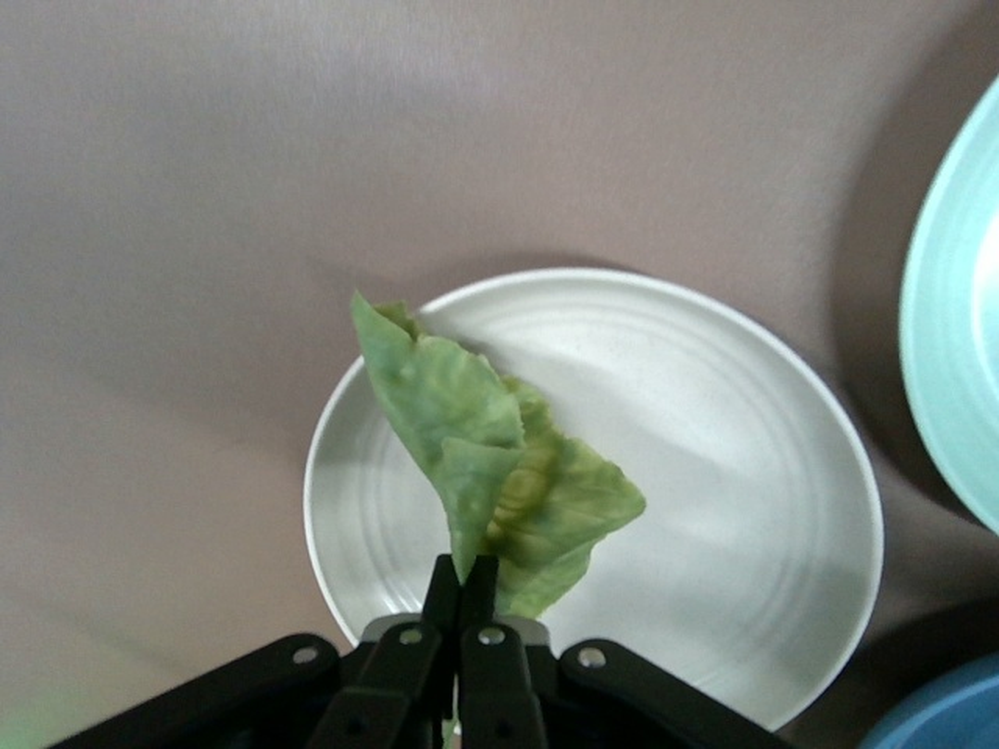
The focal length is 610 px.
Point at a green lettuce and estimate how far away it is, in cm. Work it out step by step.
Pixel: (528, 495)
Edges: (362, 353), (586, 568)
Apparent size = sqrt((586 - 362)^2 + (568 - 353)^2) = 310 px
Real size ≈ 8.7 cm
Depth = focal length * real size / apparent size = 610 * 8.7 / 310 = 17.1 cm
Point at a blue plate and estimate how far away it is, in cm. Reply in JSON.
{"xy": [948, 331], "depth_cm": 17.1}
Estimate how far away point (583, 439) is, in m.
0.215
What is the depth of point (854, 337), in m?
0.193
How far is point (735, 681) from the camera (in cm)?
22.3
